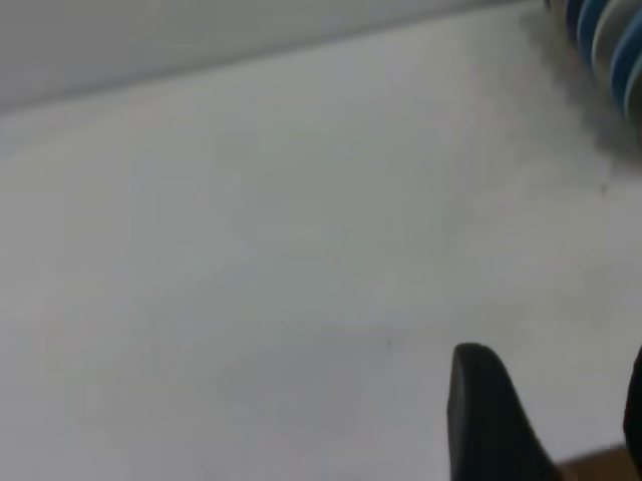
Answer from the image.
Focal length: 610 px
the surface at [194, 458] distance from lens	16 in
the surface at [595, 228] camera distance	19 in
the surface at [318, 341] depth (from camera)	17 in
the surface at [318, 341]–the surface at [595, 228] distance	9 in
the surface at [149, 194] z distance from camera	21 in
camera depth of the surface at [53, 400]	17 in
